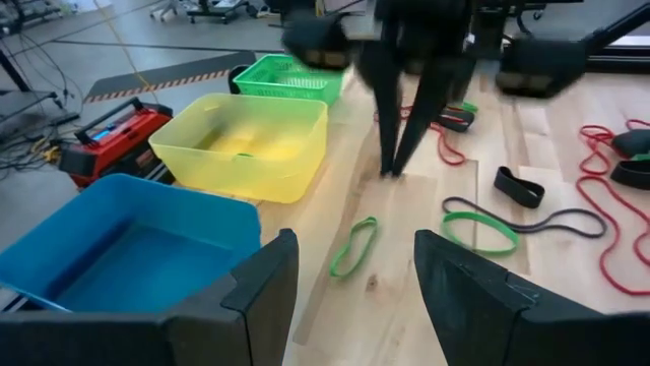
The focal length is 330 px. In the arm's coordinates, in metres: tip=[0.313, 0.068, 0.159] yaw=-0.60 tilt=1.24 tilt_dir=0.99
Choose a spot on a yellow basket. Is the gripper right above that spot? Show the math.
Yellow basket: pixel (240, 146)
Spot straight below the gripper: below the image
Gap right in the image ≈ -0.145 m
Gap up in the image ≈ 0.321 m
Image right, in the arm's axes = (cos(yaw), sin(yaw)) = (cos(-0.60), sin(-0.60)) = (0.825, -0.565)
Image up, in the arm's axes = (-sin(yaw), cos(yaw)) = (0.565, 0.825)
Move = gap right × image right + gap up × image up = -0.145 × (0.825, -0.565) + 0.321 × (0.565, 0.825) = (0.062, 0.347) m
New position = tip + move = (0.313, 0.068) + (0.062, 0.347) = (0.375, 0.415) m
Distance to move = √(0.062² + 0.347²) = 0.352 m
Lined up (within 0.02 m)? 0.352 ≥ 0.02, so no
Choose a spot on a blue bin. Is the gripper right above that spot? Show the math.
Blue bin: pixel (145, 238)
Spot straight below the gripper: below the image
Gap right in the image ≈ -0.214 m
Gap up in the image ≈ 0.161 m
Image right, in the arm's axes = (cos(yaw), sin(yaw)) = (cos(-0.60), sin(-0.60)) = (0.825, -0.565)
Image up, in the arm's axes = (-sin(yaw), cos(yaw)) = (0.565, 0.825)
Move = gap right × image right + gap up × image up = -0.214 × (0.825, -0.565) + 0.161 × (0.565, 0.825) = (-0.086, 0.254) m
New position = tip + move = (0.313, 0.068) + (-0.086, 0.254) = (0.227, 0.322) m
Distance to move = √((-0.086)² + 0.254²) = 0.268 m
Lined up (within 0.02 m)? 0.268 ≥ 0.02, so no
